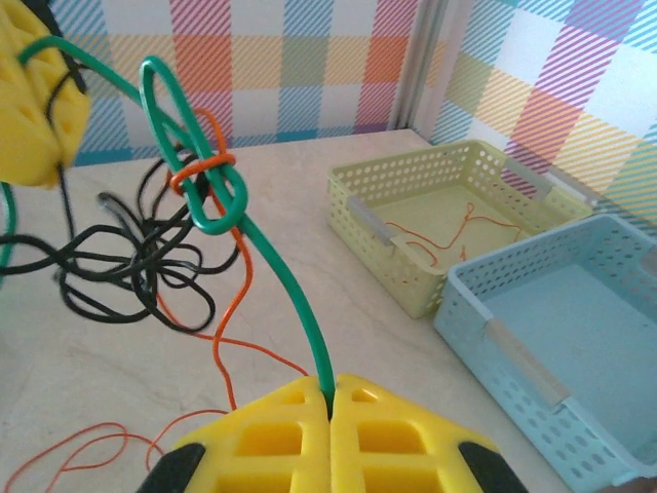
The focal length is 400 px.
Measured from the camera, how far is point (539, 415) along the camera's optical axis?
33.4cm

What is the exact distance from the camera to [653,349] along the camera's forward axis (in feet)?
1.48

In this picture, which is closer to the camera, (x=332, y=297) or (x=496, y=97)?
(x=332, y=297)

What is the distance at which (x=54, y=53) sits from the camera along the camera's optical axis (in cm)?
13.5

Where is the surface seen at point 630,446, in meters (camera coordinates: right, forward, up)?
(0.277, 0.361, -0.179)

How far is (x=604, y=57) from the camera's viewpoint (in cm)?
52.2

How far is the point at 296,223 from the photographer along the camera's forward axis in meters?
0.55

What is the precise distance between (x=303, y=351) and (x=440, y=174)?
37.9cm

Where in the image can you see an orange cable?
(201, 165)

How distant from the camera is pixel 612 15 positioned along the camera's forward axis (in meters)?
0.51

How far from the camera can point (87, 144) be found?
633 mm

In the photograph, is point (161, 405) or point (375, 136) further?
point (375, 136)

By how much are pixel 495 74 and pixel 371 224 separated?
1.387 feet

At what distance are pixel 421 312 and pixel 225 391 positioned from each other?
0.22 meters

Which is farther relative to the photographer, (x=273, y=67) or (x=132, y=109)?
(x=273, y=67)

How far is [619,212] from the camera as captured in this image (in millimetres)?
543

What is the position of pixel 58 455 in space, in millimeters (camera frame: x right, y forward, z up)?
(-202, 303, -158)

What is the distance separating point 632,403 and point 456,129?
0.54 metres
